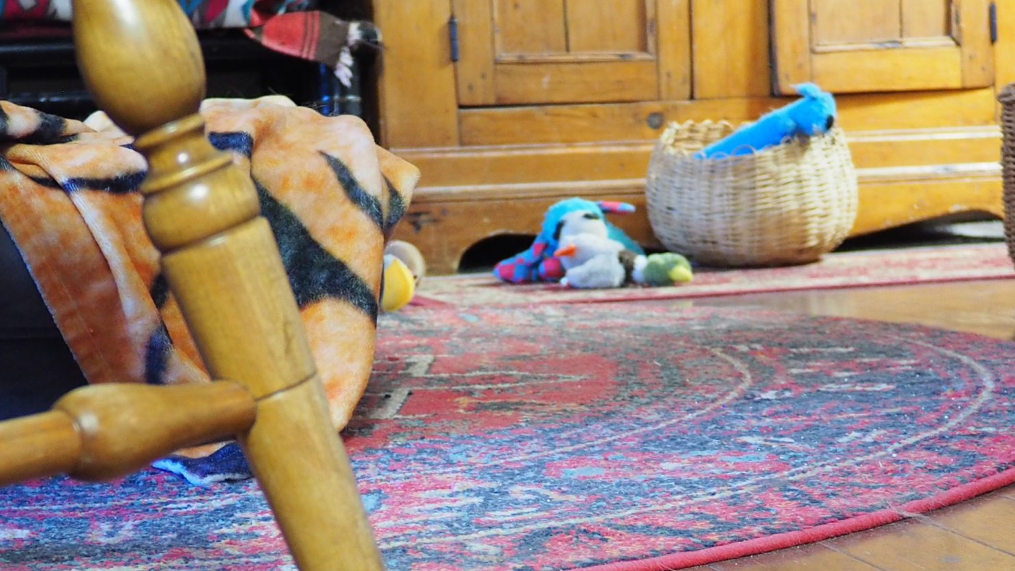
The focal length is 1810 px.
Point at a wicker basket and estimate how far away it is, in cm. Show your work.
Position in the image: (750, 198)
Edge pixels: (649, 193), (855, 203)
Size in the image = √((855 − 649)² + (203 − 193)²) = 206 px
Actual size ≈ 32.5 cm
Depth = focal length × actual size / size in the image = 1810 × 32.5 / 206 = 285.6 cm
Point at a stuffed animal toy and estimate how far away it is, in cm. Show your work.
Position in the image: (590, 252)
Edge pixels: (499, 262), (689, 261)
Size in the image = √((689 − 499)² + (262 − 261)²) = 190 px
Actual size ≈ 28.1 cm
Depth = focal length × actual size / size in the image = 1810 × 28.1 / 190 = 267.7 cm
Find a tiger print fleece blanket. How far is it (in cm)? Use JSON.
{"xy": [63, 219], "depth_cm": 153.5}
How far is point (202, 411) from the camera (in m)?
1.07
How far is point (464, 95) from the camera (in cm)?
293.0
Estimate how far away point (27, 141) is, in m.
1.59
